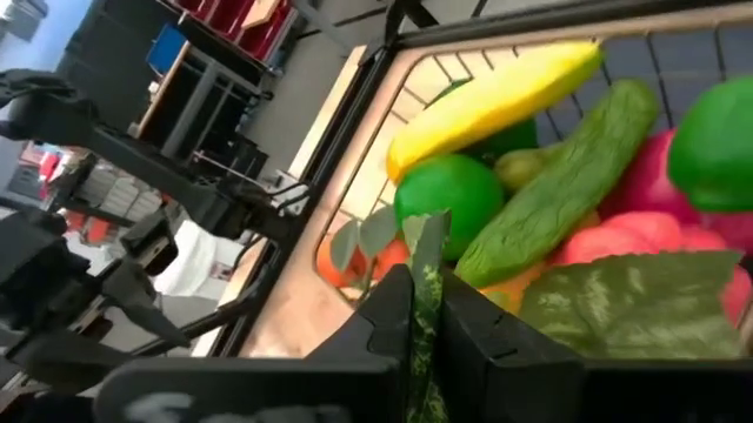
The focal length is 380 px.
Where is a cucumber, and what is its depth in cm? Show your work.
Location: (530, 228)
Edges: (542, 171), (587, 211)
Apparent span = sqrt((587 - 542)**2 + (211 - 171)**2) = 60 px
Actual span ~ 3.1 cm
Distance from the camera = focal length * actual span / apparent span = 380 * 3.1 / 60 = 19.6 cm
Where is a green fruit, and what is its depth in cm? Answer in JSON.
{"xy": [451, 183], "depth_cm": 23.0}
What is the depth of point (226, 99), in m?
4.04
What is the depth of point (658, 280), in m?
0.14
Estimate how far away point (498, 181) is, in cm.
24.4
